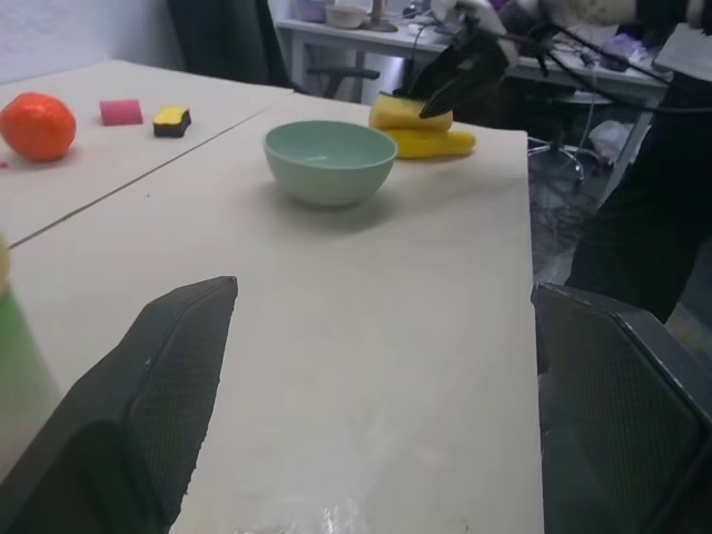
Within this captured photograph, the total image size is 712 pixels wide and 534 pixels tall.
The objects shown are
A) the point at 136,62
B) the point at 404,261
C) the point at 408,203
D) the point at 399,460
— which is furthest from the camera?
the point at 136,62

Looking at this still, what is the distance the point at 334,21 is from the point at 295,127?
1074 millimetres

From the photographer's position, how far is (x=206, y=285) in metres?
0.090

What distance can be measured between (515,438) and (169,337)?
0.208m

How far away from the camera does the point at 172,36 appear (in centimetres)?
92.7

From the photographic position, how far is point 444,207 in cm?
43.6

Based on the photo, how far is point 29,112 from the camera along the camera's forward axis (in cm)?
40.8

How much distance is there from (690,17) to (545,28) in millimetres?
118

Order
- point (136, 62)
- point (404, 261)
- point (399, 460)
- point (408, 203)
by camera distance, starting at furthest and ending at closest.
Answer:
point (136, 62) > point (408, 203) > point (404, 261) > point (399, 460)

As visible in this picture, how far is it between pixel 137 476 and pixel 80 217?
372mm

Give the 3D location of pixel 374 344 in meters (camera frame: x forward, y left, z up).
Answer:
(0.273, -0.011, -0.047)

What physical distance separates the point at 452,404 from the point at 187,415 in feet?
0.633

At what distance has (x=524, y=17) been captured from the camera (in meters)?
0.437

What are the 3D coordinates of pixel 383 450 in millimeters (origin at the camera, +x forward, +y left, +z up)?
(215, -13, -89)

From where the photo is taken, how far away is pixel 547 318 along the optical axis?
3.73 inches

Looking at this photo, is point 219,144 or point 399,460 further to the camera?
point 219,144

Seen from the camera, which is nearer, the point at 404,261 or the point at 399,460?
the point at 399,460

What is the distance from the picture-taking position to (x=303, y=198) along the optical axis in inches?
15.81

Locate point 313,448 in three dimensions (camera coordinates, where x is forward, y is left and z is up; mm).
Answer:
(212, 21, -87)

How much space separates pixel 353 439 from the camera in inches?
8.57

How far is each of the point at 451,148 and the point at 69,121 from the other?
41.9cm

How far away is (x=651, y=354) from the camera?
0.066m

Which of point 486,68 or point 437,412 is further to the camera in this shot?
point 486,68
